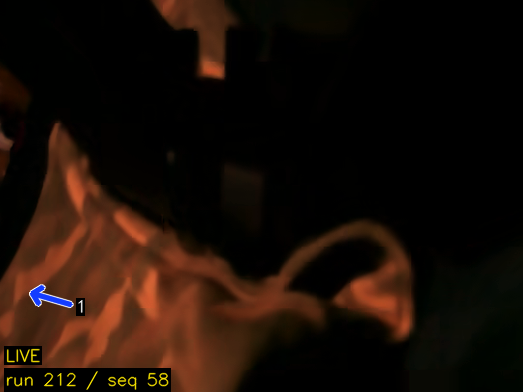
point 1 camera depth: 318 millimetres
